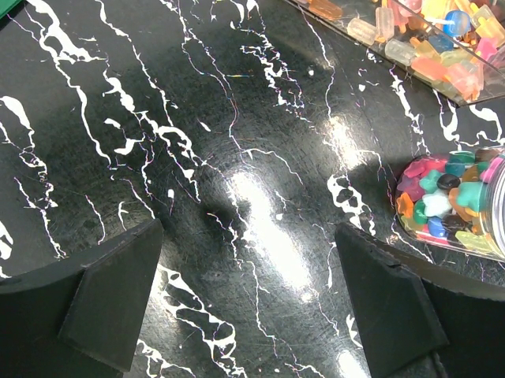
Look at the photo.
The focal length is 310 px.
1. How far must the arm move sideways so the gripper is aligned with the jar @ (x=456, y=202)? Measure in cm. Count right as positive.
14.7
2. What's the approach-axis offset to the jar @ (x=456, y=202) from the fingertips? Measure in cm.
5.5
